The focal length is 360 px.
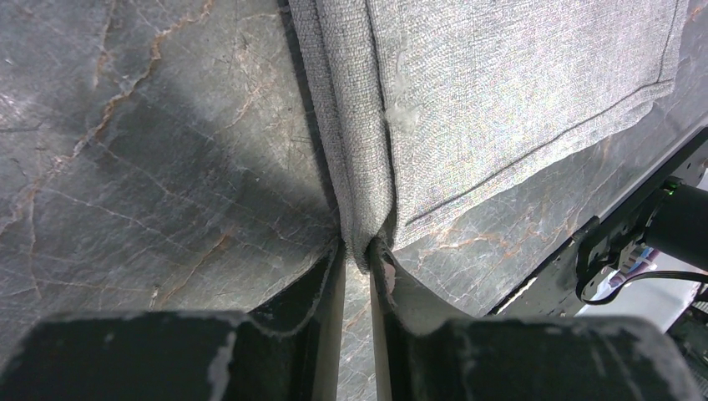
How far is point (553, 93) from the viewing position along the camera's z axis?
18.4 centimetres

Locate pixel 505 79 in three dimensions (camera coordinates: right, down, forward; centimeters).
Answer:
(6.5, -5.4, 16.0)

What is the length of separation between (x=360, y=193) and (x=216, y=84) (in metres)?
0.06

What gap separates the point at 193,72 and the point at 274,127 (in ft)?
0.09

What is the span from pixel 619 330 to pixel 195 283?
0.12 m

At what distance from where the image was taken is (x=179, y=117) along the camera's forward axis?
0.10 meters

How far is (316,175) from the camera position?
132 mm

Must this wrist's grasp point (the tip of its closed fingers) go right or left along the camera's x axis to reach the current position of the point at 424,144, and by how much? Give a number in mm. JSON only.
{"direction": "right", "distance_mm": 28}

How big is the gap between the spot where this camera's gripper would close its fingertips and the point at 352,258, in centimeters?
1.1

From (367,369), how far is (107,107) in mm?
177

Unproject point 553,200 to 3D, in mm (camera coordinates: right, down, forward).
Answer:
(129, -1, 239)

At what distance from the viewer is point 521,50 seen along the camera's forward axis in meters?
0.16

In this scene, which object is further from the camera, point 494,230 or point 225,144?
point 494,230

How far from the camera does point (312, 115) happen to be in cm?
12.2

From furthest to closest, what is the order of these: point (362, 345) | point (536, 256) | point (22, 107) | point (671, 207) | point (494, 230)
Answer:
point (671, 207) > point (536, 256) > point (494, 230) > point (362, 345) > point (22, 107)

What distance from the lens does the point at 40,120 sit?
0.277 ft

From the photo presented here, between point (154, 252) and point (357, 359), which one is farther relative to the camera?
point (357, 359)

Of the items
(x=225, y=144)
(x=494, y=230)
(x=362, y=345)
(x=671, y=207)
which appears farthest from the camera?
(x=671, y=207)

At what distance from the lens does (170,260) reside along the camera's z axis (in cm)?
11.6

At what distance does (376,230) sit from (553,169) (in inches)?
5.43

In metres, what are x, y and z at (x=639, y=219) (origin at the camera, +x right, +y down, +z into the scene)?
(0.246, 0.016, 0.315)

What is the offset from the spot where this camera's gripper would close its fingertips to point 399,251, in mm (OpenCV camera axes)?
(21, 5, 26)

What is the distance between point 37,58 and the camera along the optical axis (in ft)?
0.26

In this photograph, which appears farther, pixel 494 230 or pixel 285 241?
pixel 494 230

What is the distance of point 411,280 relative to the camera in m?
0.10

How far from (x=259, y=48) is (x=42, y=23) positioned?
0.157 feet

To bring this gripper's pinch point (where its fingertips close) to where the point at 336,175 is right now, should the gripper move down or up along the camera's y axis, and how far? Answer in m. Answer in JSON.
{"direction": "up", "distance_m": 0.028}
